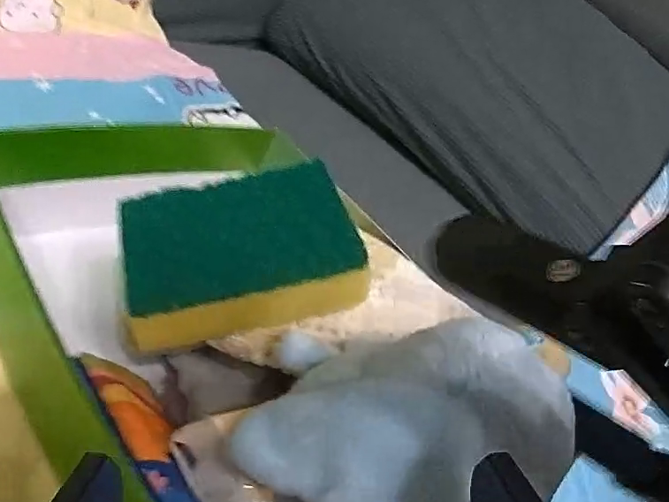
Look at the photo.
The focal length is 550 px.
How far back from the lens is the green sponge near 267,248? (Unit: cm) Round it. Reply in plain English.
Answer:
The distance from the camera to the green sponge near 267,248 is 20 cm.
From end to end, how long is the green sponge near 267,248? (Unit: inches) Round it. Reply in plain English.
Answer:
At its longest, the green sponge near 267,248 measures roughly 4 in.
